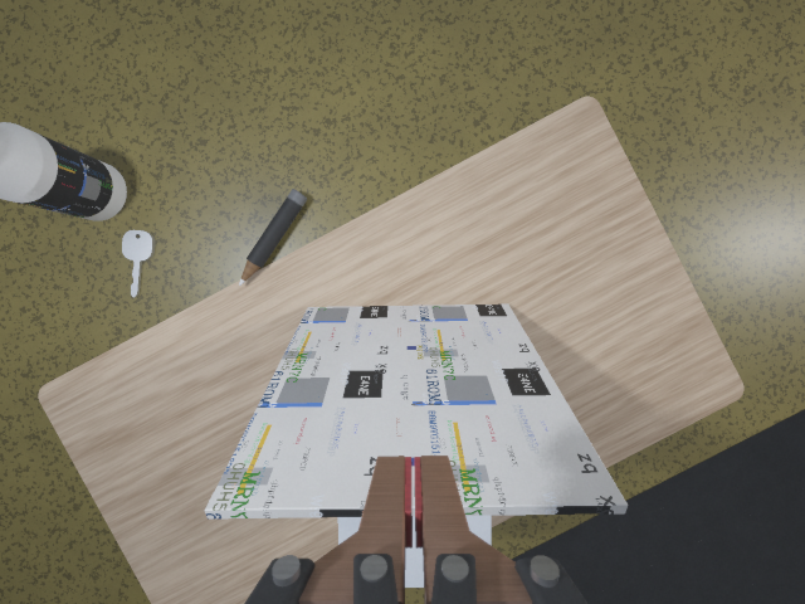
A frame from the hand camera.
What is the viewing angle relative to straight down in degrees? 1
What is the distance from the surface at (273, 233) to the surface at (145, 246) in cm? 11.2
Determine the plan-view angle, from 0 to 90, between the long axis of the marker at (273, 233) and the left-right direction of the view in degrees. 56
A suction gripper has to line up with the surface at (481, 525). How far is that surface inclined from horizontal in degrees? 0
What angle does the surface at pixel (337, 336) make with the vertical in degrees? 24
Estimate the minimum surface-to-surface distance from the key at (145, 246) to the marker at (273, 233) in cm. 8.0
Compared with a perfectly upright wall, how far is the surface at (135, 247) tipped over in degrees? 90
